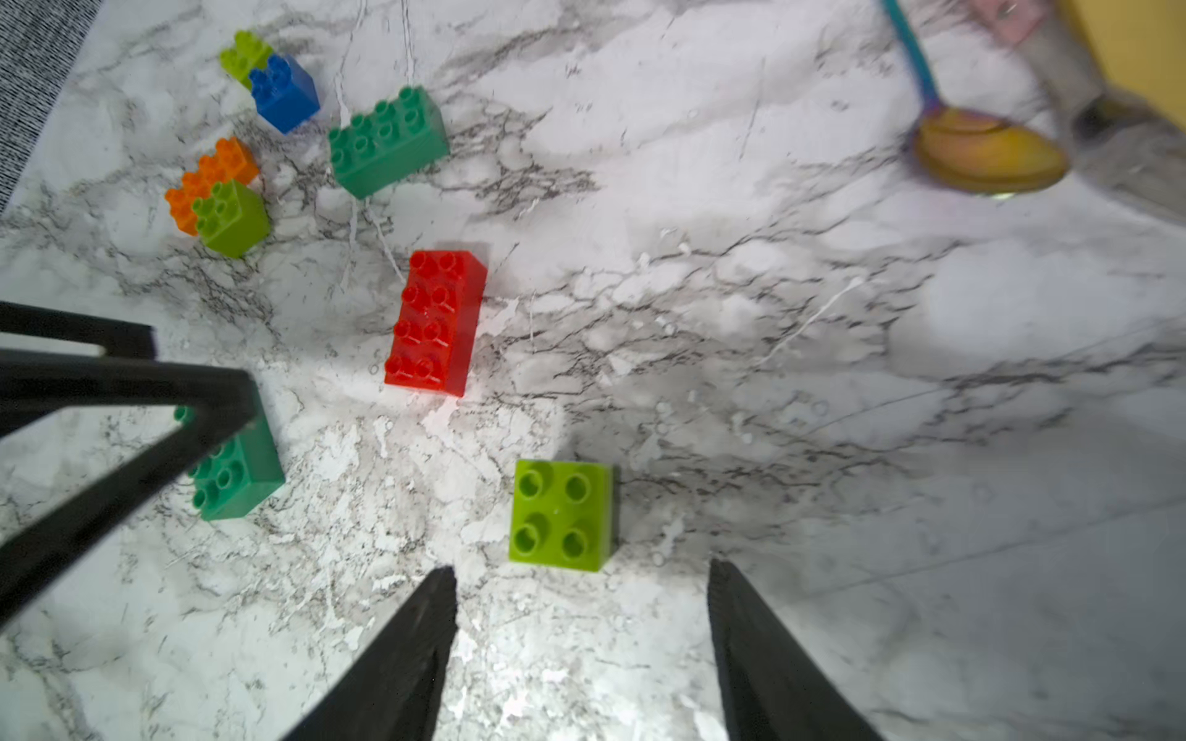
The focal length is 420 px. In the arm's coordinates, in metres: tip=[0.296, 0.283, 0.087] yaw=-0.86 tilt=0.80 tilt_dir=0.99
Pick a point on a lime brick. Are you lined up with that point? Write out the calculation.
Lime brick: at (561, 512)
Going straight down, the gripper lands at: (633, 552)
Error right in the image ≈ -0.017 m
Error up in the image ≈ 0.016 m
Image right, in the arm's axes = (cos(yaw), sin(yaw)) = (cos(-0.86), sin(-0.86)) = (0.652, -0.758)
Image up, in the arm's axes = (-sin(yaw), cos(yaw)) = (0.758, 0.652)
Move = error right · image right + error up · image up = -0.017 · (0.652, -0.758) + 0.016 · (0.758, 0.652) = (0.001, 0.023) m
Target = tip + move = (0.296, 0.283) + (0.001, 0.023) = (0.297, 0.306) m
Length of the move = √(0.001² + 0.023²) = 0.023 m
Lined up (within 0.02 m)? 0.023 ≥ 0.02, so no
